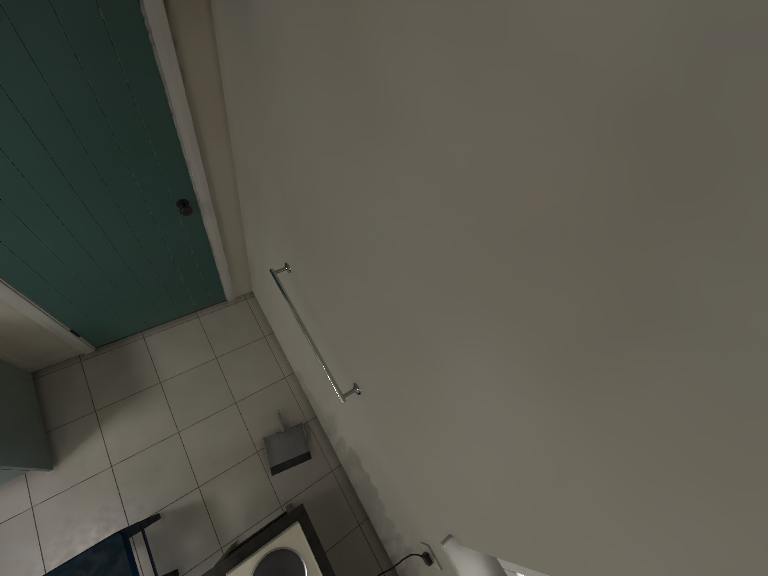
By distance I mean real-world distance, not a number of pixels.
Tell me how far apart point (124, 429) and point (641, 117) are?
2517mm

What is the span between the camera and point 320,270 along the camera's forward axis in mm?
1078

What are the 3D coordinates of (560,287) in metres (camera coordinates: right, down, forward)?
(0.210, -0.001, 0.397)

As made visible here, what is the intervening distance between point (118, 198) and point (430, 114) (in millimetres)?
1453

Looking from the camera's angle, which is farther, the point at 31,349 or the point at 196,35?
the point at 31,349

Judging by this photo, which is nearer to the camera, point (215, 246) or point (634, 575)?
point (634, 575)

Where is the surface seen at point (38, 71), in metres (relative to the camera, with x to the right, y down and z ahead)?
(-0.963, -0.604, 0.928)

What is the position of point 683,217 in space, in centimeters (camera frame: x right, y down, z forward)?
(25.2, -5.9, 28.0)

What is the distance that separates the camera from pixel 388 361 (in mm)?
896

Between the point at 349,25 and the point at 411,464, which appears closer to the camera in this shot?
the point at 349,25

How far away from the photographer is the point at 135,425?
1911 millimetres

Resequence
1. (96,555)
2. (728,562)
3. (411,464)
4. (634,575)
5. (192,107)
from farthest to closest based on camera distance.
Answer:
1. (96,555)
2. (192,107)
3. (411,464)
4. (634,575)
5. (728,562)

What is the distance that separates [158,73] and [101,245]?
2.743ft

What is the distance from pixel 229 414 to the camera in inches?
81.13

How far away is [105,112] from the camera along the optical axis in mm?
1090

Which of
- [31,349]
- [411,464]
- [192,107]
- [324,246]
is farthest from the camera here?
[31,349]

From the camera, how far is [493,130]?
394mm

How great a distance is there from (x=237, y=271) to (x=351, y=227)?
1.668 metres

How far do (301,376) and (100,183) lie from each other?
139.4 centimetres

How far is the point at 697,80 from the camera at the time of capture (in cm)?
24.4

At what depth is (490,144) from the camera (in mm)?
404

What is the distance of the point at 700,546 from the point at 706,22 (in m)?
0.510

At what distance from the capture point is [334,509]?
77.09 inches
